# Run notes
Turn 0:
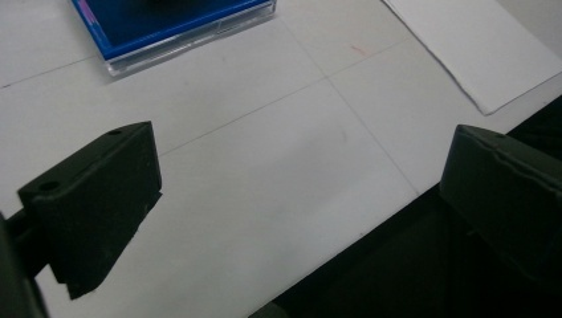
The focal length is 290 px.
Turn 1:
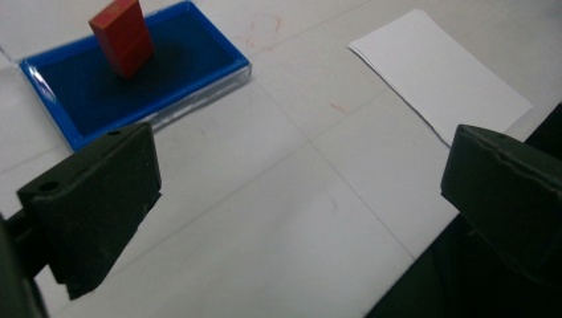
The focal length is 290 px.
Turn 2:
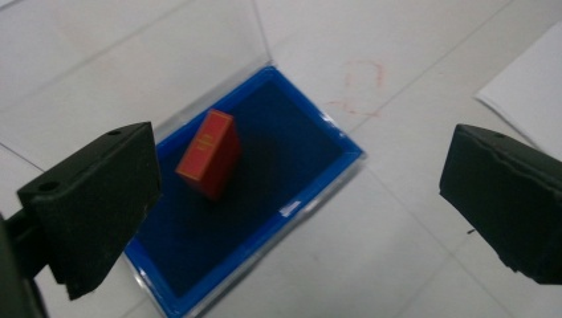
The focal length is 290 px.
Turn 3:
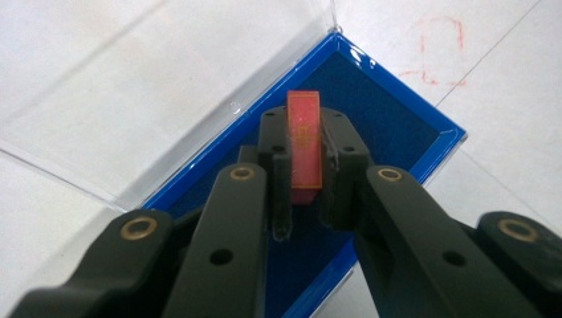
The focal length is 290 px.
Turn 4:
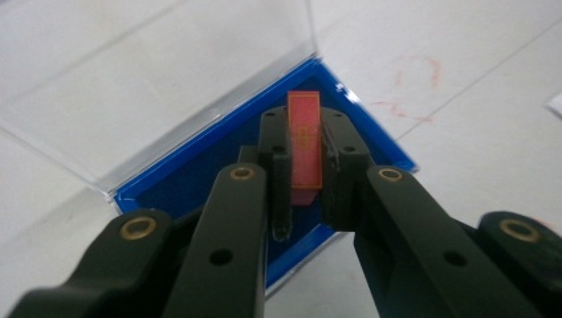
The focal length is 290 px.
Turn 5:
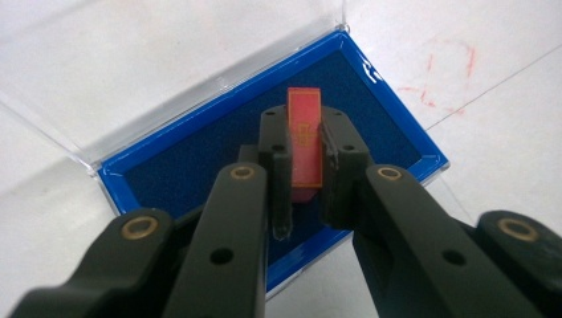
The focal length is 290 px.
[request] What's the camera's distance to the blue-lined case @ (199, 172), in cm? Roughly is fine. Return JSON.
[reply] {"value_cm": 13}
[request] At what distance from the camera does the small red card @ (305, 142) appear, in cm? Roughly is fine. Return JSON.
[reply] {"value_cm": 10}
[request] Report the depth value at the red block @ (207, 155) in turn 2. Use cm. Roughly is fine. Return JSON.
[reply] {"value_cm": 12}
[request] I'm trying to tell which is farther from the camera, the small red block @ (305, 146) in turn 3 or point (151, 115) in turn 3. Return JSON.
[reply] {"value": "point (151, 115) in turn 3"}
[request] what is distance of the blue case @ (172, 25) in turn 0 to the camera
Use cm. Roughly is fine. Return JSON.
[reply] {"value_cm": 20}
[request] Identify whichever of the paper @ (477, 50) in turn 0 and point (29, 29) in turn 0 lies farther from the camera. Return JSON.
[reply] {"value": "paper @ (477, 50) in turn 0"}
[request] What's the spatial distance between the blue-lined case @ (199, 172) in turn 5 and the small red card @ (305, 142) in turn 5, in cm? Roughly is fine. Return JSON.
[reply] {"value_cm": 5}
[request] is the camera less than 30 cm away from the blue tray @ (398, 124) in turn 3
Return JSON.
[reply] {"value": true}
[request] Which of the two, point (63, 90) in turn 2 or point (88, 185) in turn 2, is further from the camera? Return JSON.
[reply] {"value": "point (63, 90) in turn 2"}
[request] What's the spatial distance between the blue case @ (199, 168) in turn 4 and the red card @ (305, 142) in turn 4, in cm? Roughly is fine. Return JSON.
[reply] {"value_cm": 7}
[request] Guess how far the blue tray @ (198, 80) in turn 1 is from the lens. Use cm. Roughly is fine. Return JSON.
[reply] {"value_cm": 21}
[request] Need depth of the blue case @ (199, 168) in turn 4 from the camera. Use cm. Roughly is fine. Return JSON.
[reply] {"value_cm": 15}
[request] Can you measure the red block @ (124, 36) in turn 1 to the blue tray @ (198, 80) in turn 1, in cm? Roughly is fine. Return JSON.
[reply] {"value_cm": 5}
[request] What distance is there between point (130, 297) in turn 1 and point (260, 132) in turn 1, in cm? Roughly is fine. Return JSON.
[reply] {"value_cm": 13}
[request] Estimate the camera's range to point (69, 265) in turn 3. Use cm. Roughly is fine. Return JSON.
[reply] {"value_cm": 13}
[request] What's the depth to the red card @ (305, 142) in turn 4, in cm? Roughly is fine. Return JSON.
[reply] {"value_cm": 10}
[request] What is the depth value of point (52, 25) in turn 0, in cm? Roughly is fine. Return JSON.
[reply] {"value_cm": 21}
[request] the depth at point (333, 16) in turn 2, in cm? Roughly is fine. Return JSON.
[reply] {"value_cm": 22}
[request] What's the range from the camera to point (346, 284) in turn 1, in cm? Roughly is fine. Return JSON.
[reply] {"value_cm": 18}
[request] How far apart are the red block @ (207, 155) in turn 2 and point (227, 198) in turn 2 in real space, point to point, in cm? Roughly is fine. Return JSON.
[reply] {"value_cm": 4}
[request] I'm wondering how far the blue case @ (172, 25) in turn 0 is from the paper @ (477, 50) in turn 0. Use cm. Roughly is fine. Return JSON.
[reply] {"value_cm": 25}
